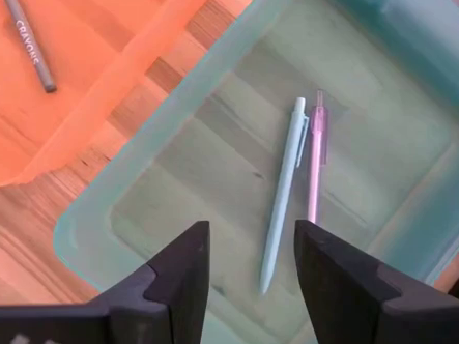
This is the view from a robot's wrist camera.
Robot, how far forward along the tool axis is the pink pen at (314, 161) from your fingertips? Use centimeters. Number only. 14.4
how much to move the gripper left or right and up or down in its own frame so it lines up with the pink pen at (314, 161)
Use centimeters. right by 5.5, down by 2.1
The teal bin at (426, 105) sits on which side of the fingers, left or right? right
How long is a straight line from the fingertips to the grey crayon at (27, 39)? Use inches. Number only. 8.8
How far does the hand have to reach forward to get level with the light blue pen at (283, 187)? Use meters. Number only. 0.139
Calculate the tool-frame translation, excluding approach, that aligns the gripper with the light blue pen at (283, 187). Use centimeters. right by 3.2, down by 4.0
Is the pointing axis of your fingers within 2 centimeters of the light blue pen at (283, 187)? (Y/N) N
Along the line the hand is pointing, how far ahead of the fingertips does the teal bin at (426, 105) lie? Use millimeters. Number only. 170
